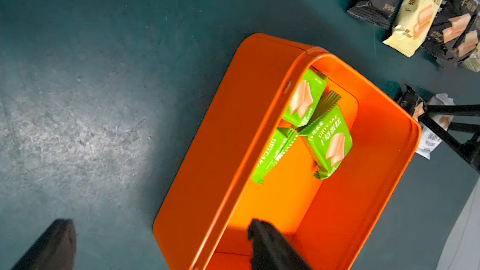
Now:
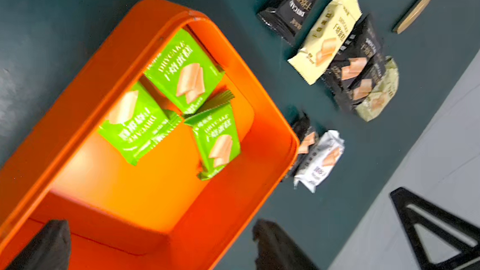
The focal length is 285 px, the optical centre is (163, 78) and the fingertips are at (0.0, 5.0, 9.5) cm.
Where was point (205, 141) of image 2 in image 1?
[320, 145]
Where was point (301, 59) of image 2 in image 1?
[397, 37]
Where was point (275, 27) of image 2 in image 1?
[367, 17]
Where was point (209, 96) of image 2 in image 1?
[318, 104]
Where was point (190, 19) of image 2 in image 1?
[313, 59]
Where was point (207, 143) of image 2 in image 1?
[322, 147]
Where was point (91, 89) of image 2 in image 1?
[227, 137]
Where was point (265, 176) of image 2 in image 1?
[389, 162]
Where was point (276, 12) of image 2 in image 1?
[368, 4]
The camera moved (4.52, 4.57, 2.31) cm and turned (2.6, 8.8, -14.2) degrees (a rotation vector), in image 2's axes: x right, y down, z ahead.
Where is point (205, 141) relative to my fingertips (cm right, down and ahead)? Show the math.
Same point in image 1: (320, 145)
Lens distortion: small
Corrected for the turn = (320, 145) rotated by (-2.6, -8.8, 14.2) degrees = (248, 184)
Parallax in x = 248 - 205 = 43 px
Pixels from centre = 248 - 163 = 85 px
Depth = (focal length * move right - pixels from centre * move ahead) / parallax = (285 * 4.52 - 85 * 2.31) / 43 = (1288.2 - 196.35) / 43 = 1091.85 / 43 = 25.4 cm
Right of the camera: about 3.7 cm
Down from the camera: about 5.3 cm
From the fingertips = (right, down, depth) - fingertips = (3.7, 5.3, 25.4) - (0.0, 5.0, 9.5) = (3.7, 0.3, 15.9) cm
Between the fingers? no
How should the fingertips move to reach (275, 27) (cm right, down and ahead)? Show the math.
Same point in image 1: (367, 17)
Lens distortion: small
Corrected for the turn = (367, 17) rotated by (-2.6, -8.8, 14.2) degrees = (313, 77)
Parallax in y = 77 - 27 = 50 px
Pixels from centre = 77 - 78 = -1 px
Depth = (focal length * move down - pixels from centre * move ahead) / parallax = (285 * 4.57 - (-1) * 2.31) / 50 = (1302.45 - (-2.31)) / 50 = 1304.76 / 50 = 26.1 cm
Right of the camera: about 10.2 cm
Down from the camera: about -4.3 cm
From the fingertips = (right, down, depth) - fingertips = (10.2, -4.3, 26.1) - (0.0, 5.0, 9.5) = (10.2, -9.3, 16.6) cm
Between the fingers? no
